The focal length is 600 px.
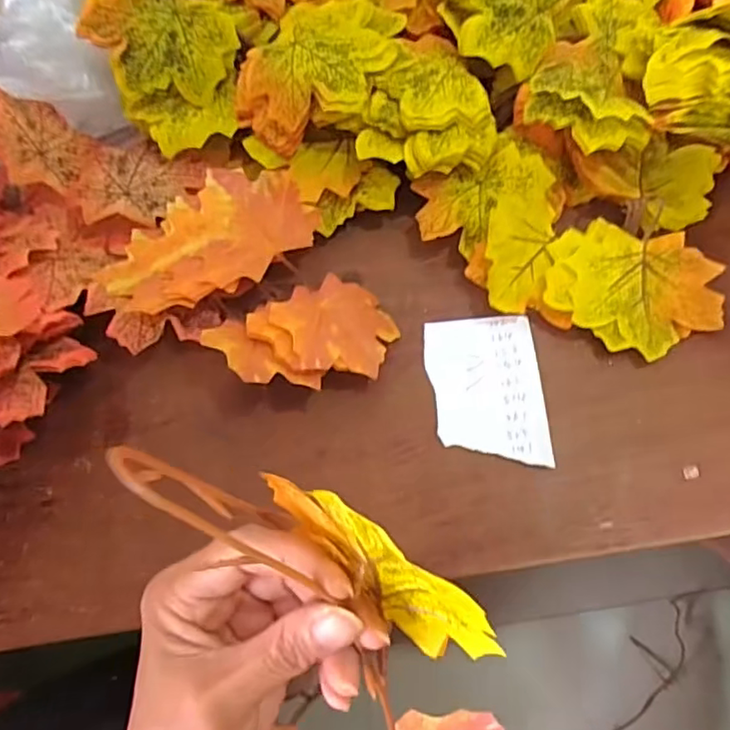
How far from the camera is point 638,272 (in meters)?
0.38

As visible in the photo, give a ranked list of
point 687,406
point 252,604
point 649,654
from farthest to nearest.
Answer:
1. point 649,654
2. point 687,406
3. point 252,604

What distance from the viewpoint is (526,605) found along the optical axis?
0.72 metres

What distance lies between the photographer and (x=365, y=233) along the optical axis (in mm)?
421

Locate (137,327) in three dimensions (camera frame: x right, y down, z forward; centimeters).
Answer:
(-13.6, -2.2, 36.8)

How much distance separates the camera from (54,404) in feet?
1.24

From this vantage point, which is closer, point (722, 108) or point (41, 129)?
point (722, 108)

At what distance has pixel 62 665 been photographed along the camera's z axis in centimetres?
31.5

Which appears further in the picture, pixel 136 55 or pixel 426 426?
pixel 136 55

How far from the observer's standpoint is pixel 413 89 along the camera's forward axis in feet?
1.32

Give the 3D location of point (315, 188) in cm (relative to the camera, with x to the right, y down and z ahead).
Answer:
(-3.3, -11.6, 41.1)

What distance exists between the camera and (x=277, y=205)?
15.33 inches

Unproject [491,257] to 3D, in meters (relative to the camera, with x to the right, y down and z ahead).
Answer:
(0.078, -0.065, 0.375)

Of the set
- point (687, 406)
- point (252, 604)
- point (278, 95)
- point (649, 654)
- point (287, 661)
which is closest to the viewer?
point (287, 661)

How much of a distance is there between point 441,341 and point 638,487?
0.468 ft

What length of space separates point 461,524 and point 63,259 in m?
0.30

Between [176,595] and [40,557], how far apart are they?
0.571ft

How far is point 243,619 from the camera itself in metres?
0.24

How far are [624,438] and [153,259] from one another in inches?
12.04

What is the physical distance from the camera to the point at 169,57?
0.42 m

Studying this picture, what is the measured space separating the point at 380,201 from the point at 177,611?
0.28 meters

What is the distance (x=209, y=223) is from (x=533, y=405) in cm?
22.9

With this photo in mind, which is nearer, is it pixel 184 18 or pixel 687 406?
pixel 687 406
